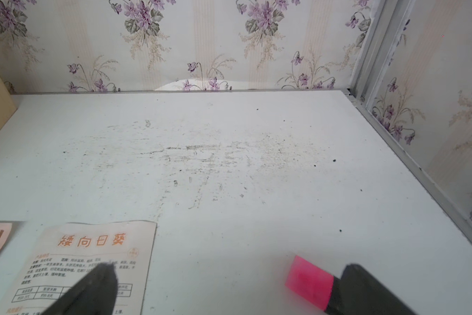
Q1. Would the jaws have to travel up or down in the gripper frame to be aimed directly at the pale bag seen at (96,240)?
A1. Move the gripper down.

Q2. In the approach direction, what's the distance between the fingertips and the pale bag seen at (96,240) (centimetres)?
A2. The pale bag seen at (96,240): 9.9 centimetres.

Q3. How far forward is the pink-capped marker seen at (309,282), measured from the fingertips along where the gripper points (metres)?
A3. 0.061 metres along the approach axis.

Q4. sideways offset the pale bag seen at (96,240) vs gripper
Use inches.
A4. Should be 4.9 inches to the left.

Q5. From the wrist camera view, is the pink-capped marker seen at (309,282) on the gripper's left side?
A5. Nope.

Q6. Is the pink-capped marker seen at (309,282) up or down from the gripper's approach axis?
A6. It's down.

